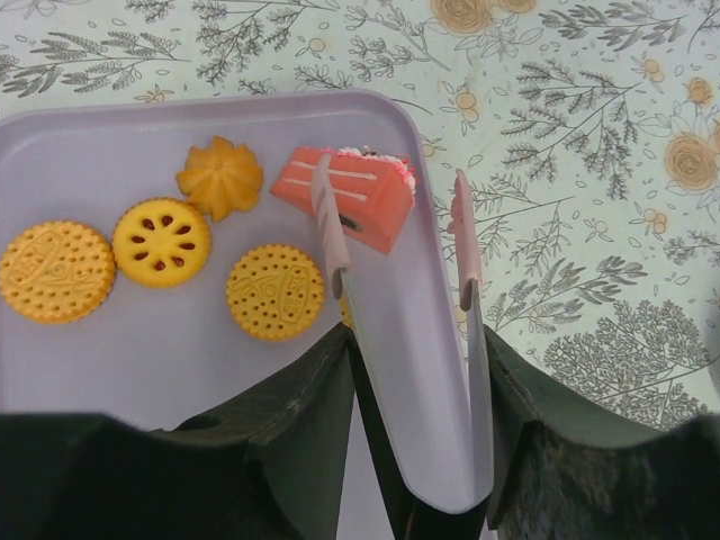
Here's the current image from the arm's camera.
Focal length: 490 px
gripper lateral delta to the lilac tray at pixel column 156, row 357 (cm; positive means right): -12.5
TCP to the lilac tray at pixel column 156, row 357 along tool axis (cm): 3.8
